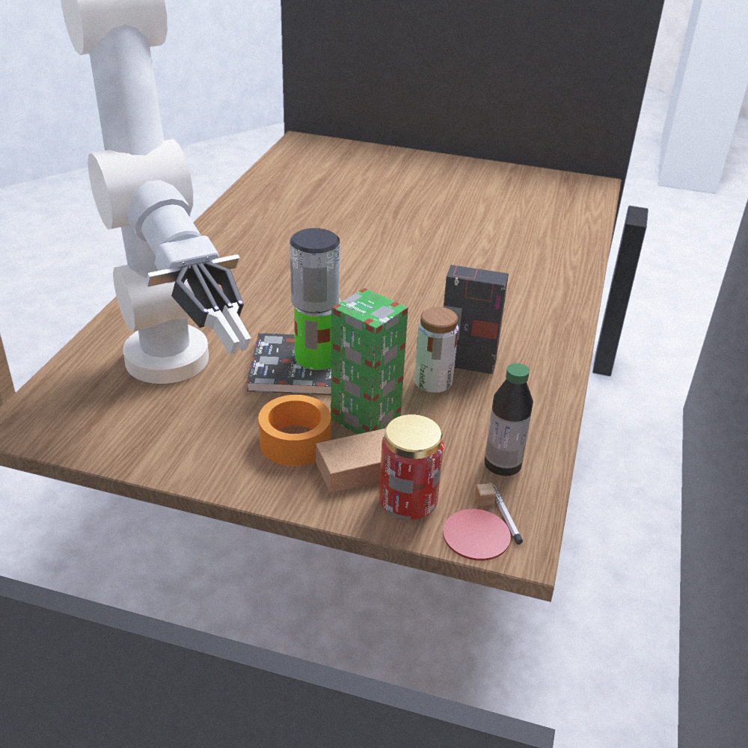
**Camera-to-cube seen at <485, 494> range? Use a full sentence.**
The range from the camera to the cube seen at <485, 494> is 1.18 m.

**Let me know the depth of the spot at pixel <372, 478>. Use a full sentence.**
From the viewpoint of this photo, the spot at pixel <372, 478> is 1.22 m away.

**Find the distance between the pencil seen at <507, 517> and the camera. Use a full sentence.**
The distance between the lens and the pencil seen at <507, 517> is 1.17 m.

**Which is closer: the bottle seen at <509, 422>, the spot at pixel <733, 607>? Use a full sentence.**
Between the spot at pixel <733, 607> and the bottle seen at <509, 422>, the nearer to the camera turns out to be the bottle seen at <509, 422>.

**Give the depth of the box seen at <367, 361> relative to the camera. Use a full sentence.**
From where the picture was taken, the box seen at <367, 361> is about 1.22 m away.

